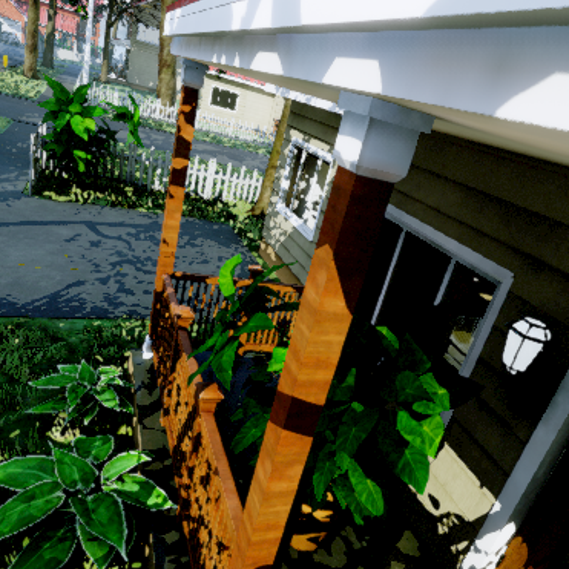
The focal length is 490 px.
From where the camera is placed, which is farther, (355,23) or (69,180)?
(69,180)

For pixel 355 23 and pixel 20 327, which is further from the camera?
pixel 20 327

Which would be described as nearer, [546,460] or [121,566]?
[546,460]

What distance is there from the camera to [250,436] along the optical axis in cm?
292

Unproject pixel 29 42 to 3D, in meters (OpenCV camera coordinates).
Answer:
(-15.84, -14.99, 33.57)

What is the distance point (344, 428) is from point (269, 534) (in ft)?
1.88

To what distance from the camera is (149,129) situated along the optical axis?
1046 inches

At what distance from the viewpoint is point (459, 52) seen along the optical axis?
833mm

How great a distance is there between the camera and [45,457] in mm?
3432

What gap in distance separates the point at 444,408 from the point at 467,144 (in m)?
2.21

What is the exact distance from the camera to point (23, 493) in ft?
9.96

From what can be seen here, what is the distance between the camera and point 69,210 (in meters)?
10.4

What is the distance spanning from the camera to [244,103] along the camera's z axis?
36.2 metres

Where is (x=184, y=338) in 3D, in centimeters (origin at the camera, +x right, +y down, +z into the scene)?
(-74, 42, 372)

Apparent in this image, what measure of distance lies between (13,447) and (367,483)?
3.16 meters

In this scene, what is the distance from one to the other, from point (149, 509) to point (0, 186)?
9.81 metres

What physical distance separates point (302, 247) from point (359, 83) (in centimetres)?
737

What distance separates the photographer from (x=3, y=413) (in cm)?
455

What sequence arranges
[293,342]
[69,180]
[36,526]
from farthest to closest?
[69,180], [36,526], [293,342]

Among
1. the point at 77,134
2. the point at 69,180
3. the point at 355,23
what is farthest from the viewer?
the point at 69,180

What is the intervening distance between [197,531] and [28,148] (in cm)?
1507

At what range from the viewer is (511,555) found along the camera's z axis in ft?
9.70

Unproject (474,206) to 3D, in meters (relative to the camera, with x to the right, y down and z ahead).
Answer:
(1.37, -0.55, 3.50)
